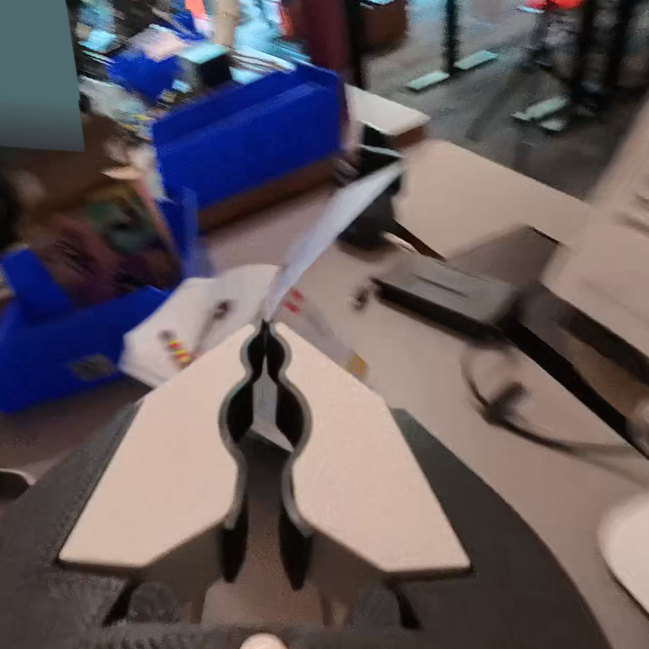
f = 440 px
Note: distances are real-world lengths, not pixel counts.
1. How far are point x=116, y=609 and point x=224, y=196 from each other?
26.9 inches
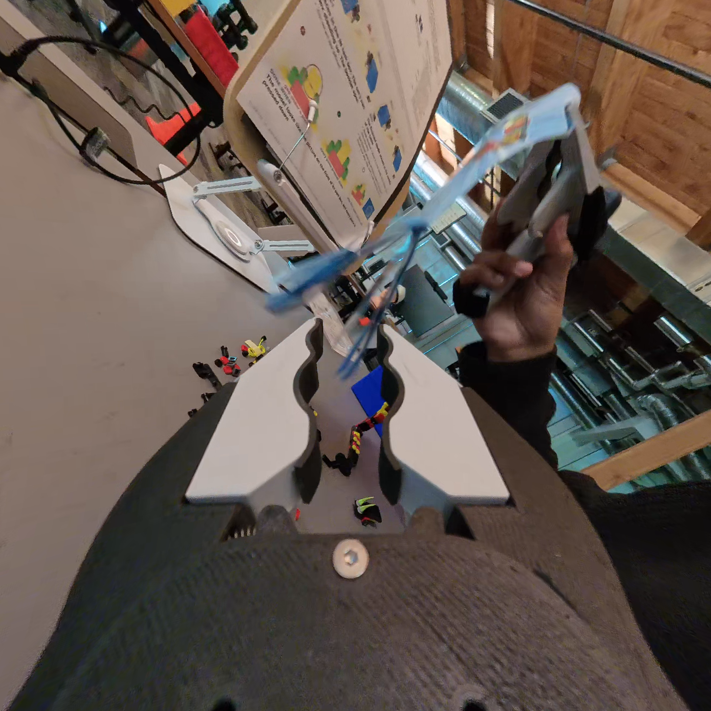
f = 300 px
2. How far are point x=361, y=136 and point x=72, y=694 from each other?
20.8 inches
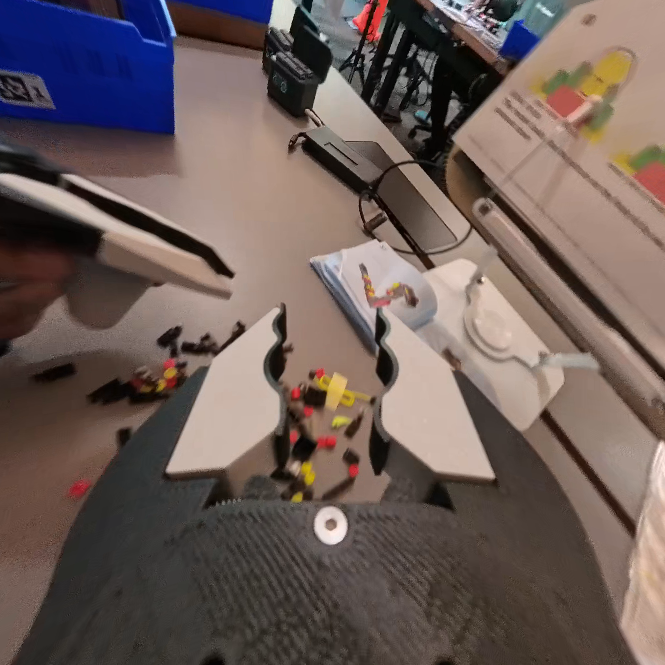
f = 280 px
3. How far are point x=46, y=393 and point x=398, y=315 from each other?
12.0 inches
